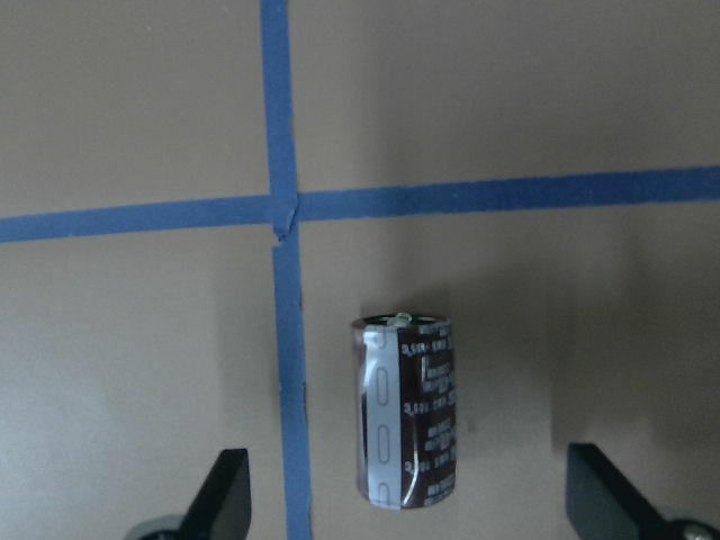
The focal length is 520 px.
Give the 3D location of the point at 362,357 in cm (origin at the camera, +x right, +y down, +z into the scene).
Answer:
(-0.1, 2.5, 14.6)

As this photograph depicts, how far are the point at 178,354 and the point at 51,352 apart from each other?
5.5 centimetres

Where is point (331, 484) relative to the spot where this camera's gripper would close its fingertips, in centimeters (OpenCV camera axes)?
(-2.3, 1.6, 1.9)

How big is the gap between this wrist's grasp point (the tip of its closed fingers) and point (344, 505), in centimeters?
3.5

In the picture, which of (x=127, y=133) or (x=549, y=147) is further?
(x=127, y=133)

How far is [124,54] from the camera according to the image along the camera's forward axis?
18.8cm

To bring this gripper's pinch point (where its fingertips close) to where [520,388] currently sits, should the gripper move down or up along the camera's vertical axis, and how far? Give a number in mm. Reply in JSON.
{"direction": "up", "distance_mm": 21}

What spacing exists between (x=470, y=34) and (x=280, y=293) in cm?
10.4

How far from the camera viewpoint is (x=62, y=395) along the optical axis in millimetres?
202

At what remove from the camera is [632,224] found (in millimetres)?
155

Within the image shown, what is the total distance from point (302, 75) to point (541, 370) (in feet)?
0.405

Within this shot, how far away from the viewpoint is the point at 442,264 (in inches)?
6.59

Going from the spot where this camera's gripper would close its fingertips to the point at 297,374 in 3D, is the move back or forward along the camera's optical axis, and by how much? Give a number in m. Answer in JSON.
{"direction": "forward", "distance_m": 0.020}

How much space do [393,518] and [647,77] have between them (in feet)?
0.525

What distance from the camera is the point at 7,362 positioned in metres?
0.207

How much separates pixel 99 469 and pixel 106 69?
151 millimetres

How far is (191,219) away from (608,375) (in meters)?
0.147

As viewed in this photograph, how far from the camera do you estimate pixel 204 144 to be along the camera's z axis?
18.3 cm

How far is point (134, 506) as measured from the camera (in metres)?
0.197

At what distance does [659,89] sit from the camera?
0.496 ft

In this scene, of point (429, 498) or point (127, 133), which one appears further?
point (127, 133)

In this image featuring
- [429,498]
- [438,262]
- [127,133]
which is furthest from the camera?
[127,133]

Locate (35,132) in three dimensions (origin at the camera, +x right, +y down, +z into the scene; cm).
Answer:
(-12.6, -5.2, 19.8)

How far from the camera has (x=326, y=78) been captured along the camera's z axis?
0.566ft

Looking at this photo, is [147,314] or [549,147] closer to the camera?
[549,147]

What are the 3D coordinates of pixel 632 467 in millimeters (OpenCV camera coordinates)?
(82, 60, 158)

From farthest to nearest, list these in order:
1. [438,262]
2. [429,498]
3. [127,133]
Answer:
[127,133], [438,262], [429,498]
